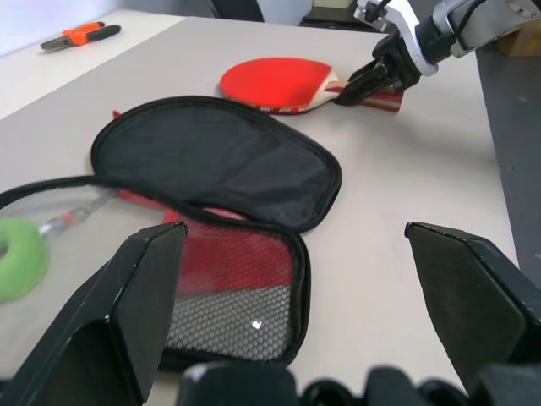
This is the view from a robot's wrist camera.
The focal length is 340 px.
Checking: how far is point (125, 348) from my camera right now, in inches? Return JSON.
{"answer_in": 2.4}
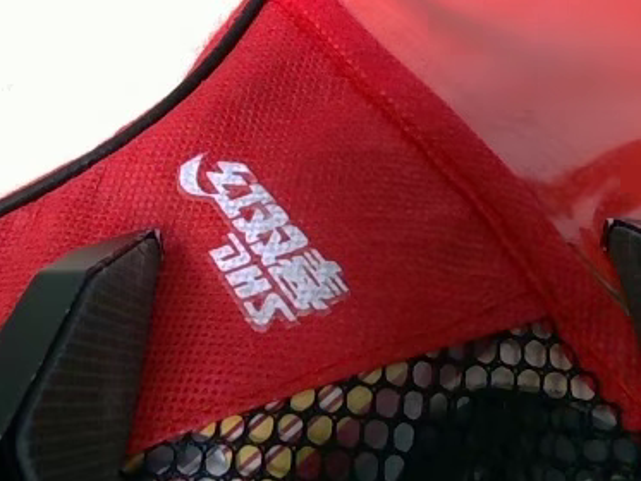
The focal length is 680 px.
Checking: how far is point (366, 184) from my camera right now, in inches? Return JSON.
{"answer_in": 4.3}
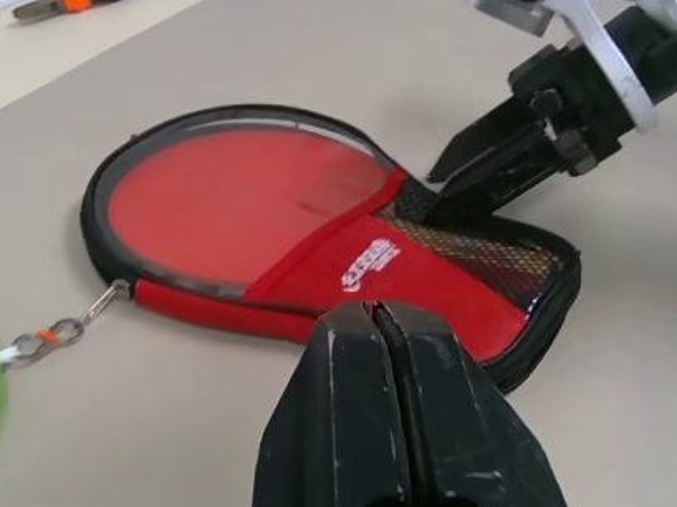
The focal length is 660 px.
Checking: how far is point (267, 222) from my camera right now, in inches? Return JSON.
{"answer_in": 13.9}
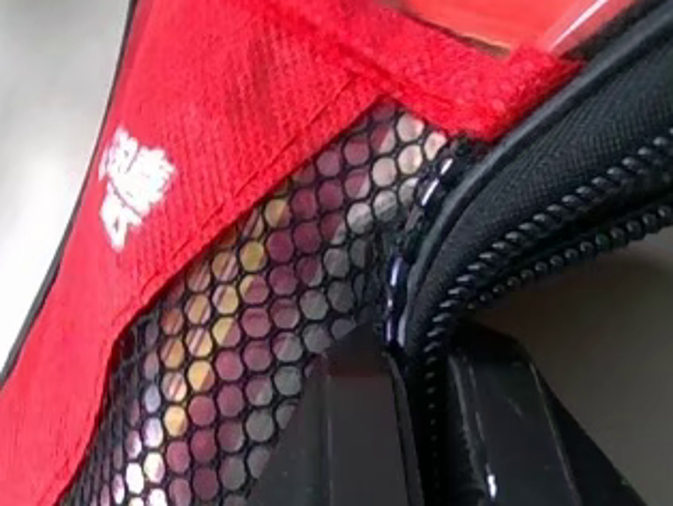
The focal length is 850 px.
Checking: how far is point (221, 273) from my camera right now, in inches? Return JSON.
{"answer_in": 4.2}
